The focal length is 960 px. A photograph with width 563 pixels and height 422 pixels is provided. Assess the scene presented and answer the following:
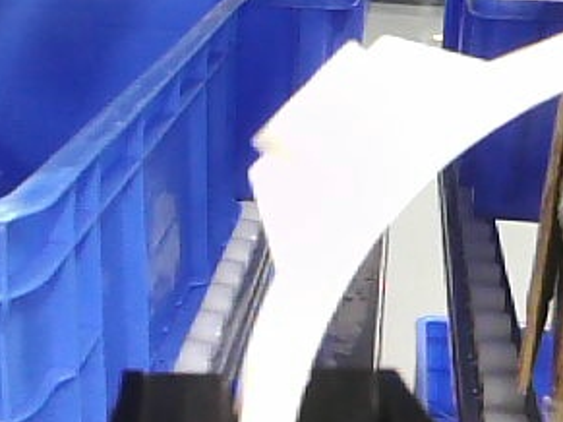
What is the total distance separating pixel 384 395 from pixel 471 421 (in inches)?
16.73

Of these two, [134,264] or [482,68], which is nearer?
[482,68]

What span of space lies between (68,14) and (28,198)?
1.312 ft

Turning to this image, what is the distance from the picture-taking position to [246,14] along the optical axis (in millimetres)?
679

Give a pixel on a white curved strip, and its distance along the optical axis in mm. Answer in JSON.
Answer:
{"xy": [414, 117], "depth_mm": 110}

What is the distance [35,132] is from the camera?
70.3cm

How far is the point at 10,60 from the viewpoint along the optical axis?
0.686 meters

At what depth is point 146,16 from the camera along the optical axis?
0.660 meters

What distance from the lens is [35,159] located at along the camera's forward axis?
71.2 cm

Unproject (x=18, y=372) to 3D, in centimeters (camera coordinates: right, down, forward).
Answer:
(-8.7, 5.3, 31.8)

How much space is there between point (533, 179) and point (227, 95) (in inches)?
9.38

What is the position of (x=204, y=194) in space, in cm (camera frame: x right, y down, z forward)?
(-4.8, -1.0, 59.0)

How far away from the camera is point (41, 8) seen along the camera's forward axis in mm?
668

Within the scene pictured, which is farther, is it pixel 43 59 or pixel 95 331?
pixel 43 59

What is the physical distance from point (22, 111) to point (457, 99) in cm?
62.9

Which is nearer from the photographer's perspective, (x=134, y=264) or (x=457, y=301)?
(x=134, y=264)

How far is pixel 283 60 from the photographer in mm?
695

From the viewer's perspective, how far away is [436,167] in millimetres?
106
